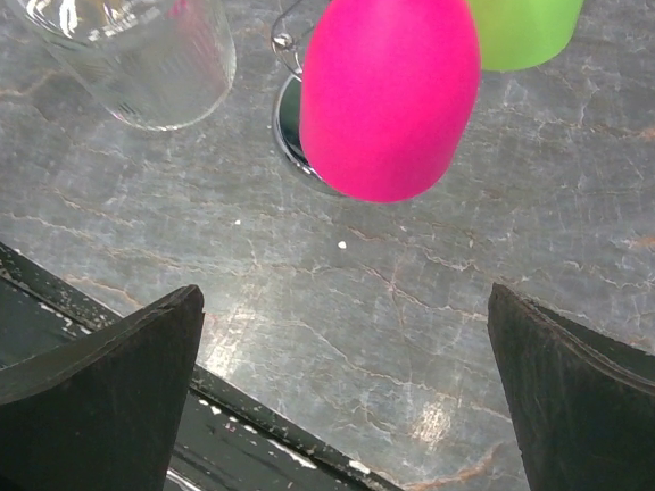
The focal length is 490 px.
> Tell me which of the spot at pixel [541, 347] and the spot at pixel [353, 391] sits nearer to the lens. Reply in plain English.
That would be the spot at pixel [541, 347].
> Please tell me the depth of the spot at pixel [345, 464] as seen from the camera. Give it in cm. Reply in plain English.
Estimated at 39.3 cm.
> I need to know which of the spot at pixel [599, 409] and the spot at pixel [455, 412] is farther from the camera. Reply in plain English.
It's the spot at pixel [455, 412].
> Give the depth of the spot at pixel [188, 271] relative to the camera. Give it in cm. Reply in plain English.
Maybe 44.7 cm.
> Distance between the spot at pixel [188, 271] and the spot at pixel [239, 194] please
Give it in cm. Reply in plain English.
Somewhere around 8.3 cm.
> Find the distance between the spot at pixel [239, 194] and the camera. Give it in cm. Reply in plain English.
It's 45.7 cm away.
